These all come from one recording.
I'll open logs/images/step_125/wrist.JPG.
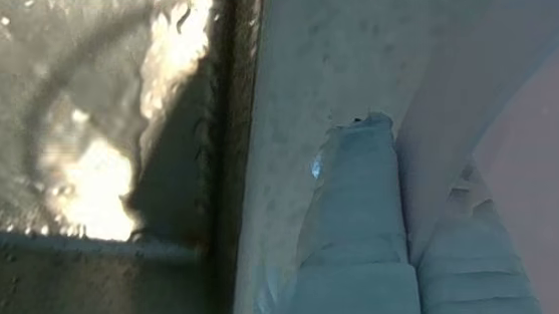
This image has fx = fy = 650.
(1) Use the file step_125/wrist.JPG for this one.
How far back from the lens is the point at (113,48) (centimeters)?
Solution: 39.8 cm
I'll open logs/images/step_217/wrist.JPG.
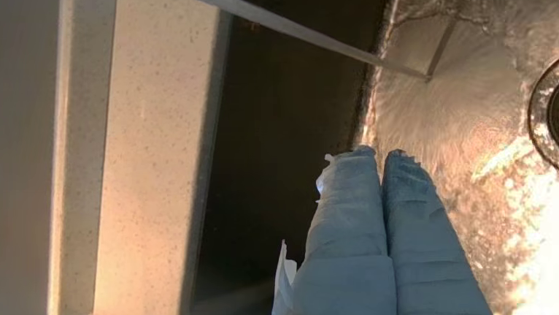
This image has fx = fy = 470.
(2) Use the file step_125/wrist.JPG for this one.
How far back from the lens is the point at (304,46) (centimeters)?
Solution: 17.5 cm
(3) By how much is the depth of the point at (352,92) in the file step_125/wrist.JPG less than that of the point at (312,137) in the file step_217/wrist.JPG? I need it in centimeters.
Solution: 33.3 cm
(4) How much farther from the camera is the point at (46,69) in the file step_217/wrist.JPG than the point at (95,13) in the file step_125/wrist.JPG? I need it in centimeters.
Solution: 9.8 cm
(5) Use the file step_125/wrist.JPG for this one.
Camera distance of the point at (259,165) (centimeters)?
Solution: 19.0 cm
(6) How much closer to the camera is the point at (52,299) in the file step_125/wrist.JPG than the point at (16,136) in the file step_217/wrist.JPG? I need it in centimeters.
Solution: 6.9 cm
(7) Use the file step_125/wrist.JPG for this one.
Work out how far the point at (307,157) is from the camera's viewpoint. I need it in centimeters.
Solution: 18.7 cm
